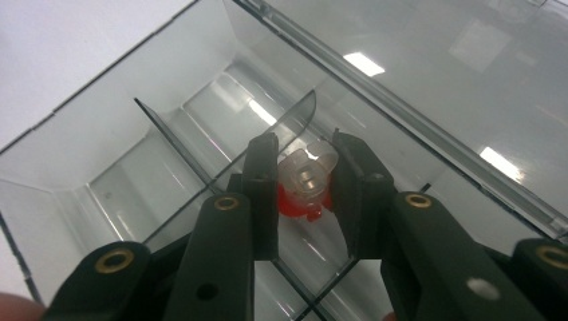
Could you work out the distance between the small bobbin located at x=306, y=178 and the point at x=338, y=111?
0.067 m.

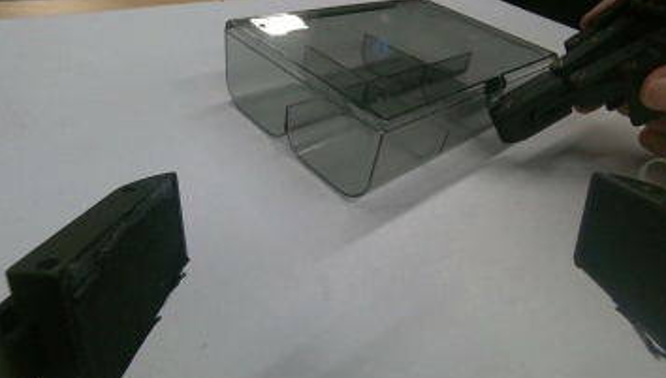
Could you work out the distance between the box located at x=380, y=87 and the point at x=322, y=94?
0.079 m.

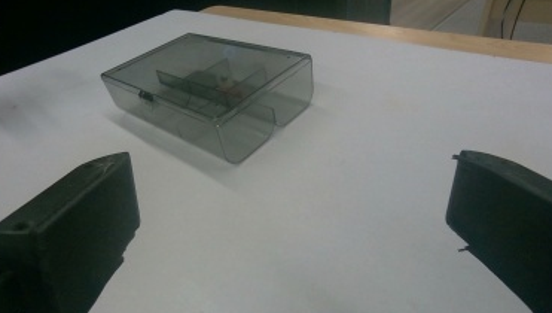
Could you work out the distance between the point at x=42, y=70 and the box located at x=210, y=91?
0.363 m.

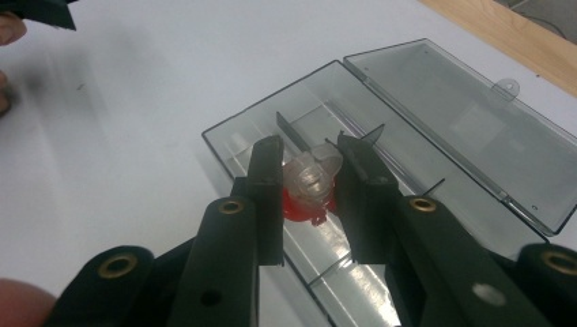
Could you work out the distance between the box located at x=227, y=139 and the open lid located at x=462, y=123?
0.202 m.

